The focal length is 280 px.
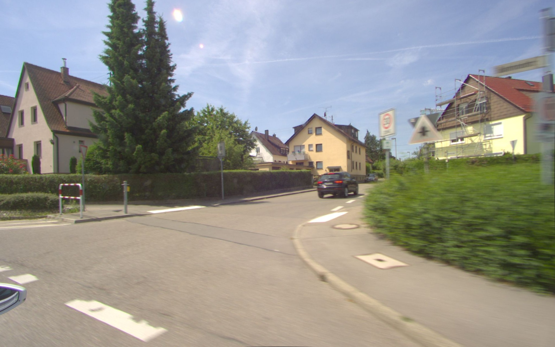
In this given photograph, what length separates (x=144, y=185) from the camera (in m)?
15.6

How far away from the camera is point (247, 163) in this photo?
2393cm

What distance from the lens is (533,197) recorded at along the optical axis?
11.6 ft

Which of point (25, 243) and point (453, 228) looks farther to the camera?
point (25, 243)

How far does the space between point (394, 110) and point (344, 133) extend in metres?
35.5

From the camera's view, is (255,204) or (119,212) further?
(255,204)

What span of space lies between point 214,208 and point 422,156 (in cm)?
2427

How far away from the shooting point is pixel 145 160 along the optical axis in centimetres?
1525

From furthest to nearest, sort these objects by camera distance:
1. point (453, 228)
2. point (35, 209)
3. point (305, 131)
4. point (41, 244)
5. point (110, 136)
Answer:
point (305, 131) > point (110, 136) > point (35, 209) > point (41, 244) > point (453, 228)

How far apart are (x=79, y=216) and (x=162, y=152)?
644 centimetres

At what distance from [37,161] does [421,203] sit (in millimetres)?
23920

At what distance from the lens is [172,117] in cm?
1625

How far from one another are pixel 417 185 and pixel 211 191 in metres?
13.6

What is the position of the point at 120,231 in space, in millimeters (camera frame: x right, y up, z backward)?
(-4538, -1453, -8182)

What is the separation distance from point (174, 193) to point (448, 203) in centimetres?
1436

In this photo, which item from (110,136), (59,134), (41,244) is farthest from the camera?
(59,134)

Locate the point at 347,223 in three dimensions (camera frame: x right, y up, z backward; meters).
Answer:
(1.93, -1.20, -7.85)

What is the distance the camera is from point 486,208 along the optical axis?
3.87 m

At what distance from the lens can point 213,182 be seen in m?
17.3

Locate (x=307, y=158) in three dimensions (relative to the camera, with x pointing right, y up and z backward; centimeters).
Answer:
(474, 325, -4619)

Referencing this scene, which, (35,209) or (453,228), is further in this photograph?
(35,209)

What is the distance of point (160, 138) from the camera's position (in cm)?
1551

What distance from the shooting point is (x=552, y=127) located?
3.52 meters
